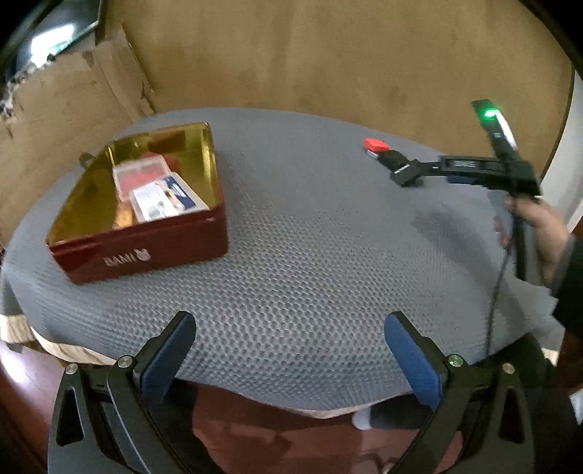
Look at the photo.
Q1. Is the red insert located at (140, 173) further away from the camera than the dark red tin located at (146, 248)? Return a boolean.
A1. True

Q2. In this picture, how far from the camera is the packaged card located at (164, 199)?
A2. 17.3cm

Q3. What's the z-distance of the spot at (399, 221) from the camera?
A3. 26.4cm

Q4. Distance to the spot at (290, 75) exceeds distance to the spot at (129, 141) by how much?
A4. 20.1cm

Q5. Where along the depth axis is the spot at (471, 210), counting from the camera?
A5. 34.6cm

